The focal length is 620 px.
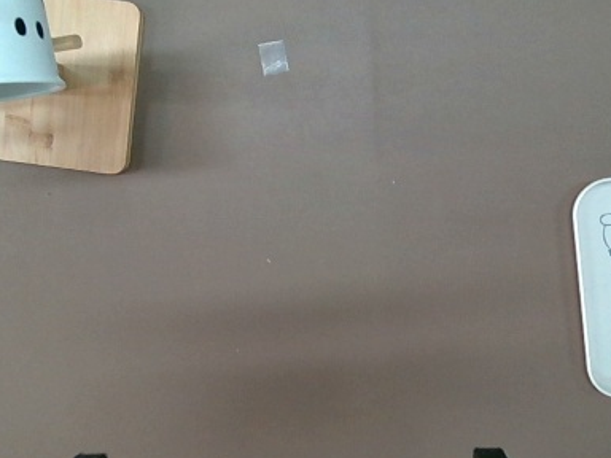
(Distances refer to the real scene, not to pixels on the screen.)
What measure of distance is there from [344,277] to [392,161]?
12.0 centimetres

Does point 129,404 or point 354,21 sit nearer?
point 354,21

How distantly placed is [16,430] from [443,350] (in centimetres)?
43.1

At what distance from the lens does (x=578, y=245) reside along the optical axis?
0.58 m

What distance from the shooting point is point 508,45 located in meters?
0.57

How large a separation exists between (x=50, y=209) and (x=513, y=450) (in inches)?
20.18

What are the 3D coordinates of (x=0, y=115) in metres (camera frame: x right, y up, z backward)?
(-0.284, 0.106, -0.586)

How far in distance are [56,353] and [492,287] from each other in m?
0.43

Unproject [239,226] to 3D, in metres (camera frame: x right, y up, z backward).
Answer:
(-0.063, 0.002, -0.595)

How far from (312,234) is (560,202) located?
0.789ft

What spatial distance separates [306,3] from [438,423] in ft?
1.39

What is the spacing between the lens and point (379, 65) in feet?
1.89

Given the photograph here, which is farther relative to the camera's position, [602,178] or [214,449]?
[214,449]

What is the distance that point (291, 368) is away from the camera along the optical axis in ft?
1.99

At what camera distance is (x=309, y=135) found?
1.919 ft

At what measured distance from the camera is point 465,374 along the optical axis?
59.9 centimetres

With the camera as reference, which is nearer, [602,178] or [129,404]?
[602,178]

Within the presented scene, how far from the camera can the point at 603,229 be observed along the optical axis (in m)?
0.58

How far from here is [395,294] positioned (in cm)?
59.5

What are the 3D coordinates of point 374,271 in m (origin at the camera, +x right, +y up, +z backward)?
(0.067, -0.041, -0.594)

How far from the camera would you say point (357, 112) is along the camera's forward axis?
0.58 meters
